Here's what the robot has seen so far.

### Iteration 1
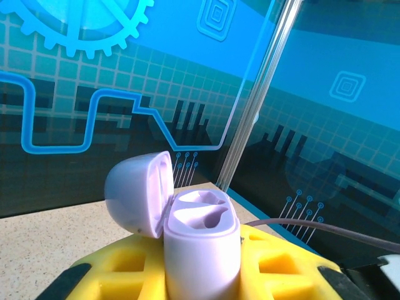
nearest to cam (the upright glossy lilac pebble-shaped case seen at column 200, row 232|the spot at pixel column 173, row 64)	the upright glossy lilac pebble-shaped case seen at column 200, row 232
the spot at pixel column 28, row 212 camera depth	527 millimeters
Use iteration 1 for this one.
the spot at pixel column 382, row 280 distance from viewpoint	192 millimeters
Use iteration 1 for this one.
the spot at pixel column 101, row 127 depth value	557 millimeters

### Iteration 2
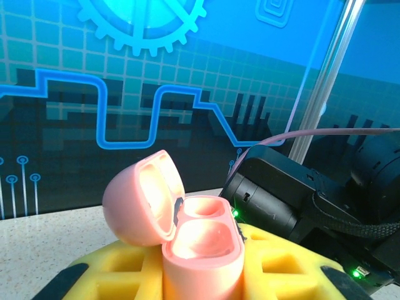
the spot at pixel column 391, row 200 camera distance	129 millimeters
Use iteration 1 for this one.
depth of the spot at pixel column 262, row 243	71 millimeters
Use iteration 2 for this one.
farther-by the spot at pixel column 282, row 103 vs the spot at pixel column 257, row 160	596 millimeters
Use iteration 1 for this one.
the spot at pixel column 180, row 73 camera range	636 millimeters
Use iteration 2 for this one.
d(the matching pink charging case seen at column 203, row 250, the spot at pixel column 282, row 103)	752 millimeters
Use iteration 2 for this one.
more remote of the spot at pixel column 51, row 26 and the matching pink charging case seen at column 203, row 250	the spot at pixel column 51, row 26
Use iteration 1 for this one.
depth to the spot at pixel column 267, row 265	68 millimeters
